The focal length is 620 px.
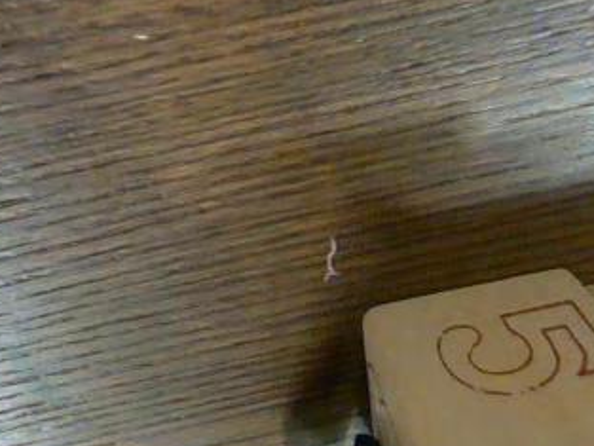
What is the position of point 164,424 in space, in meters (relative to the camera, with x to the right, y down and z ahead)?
(-0.020, 0.030, 0.090)

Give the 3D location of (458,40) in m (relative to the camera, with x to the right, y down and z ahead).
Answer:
(0.017, -0.019, 0.066)

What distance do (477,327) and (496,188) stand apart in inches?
0.68

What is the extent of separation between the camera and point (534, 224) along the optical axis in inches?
3.15

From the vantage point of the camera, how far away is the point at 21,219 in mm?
70

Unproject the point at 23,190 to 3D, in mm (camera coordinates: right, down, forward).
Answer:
(-30, -3, 68)

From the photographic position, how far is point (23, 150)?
6.6 centimetres

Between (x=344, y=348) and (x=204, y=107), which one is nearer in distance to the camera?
(x=204, y=107)

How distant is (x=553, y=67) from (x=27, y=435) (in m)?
0.085

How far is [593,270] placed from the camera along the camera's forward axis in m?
0.086

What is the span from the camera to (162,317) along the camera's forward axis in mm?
80

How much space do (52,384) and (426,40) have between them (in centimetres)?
6.5

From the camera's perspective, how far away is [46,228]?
7.1cm

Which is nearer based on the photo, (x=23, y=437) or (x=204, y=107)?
(x=204, y=107)

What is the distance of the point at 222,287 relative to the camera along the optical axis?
0.078m

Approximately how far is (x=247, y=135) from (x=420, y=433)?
0.124ft

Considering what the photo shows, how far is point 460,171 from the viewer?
74 millimetres

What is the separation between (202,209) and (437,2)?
0.034m

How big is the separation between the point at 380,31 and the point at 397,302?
0.036 meters

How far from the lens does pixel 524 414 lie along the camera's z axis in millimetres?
64
